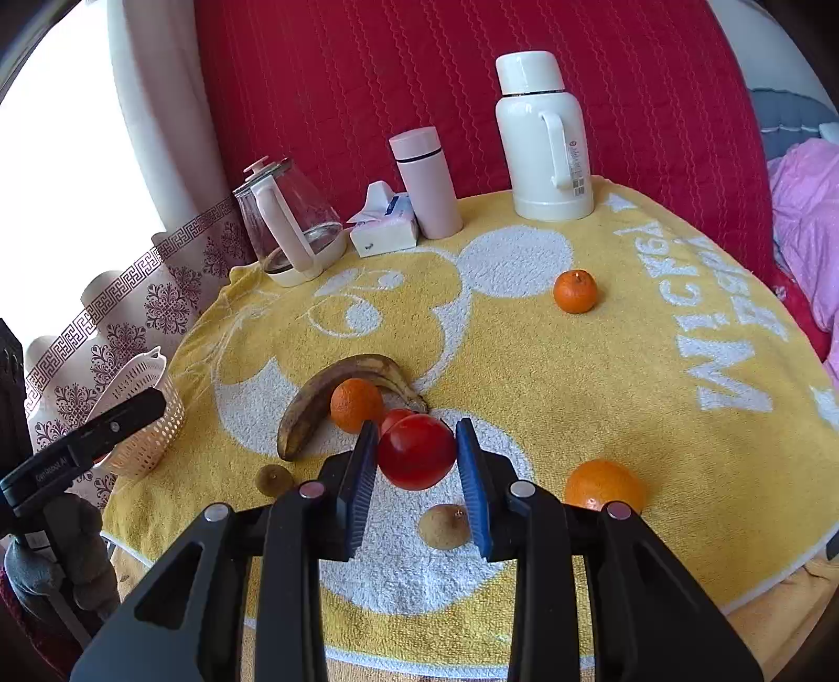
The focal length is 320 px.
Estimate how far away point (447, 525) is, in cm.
14.9
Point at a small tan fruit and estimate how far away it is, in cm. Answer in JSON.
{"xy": [444, 526], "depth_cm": 14.9}
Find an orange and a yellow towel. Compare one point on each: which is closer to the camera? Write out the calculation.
Orange: at (356, 401), depth: about 21.8 cm
Yellow towel: at (691, 380), depth: about 16.9 cm
Depths: 16.9 < 21.8
Closer: yellow towel
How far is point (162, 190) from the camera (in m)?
0.58
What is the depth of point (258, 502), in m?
0.21
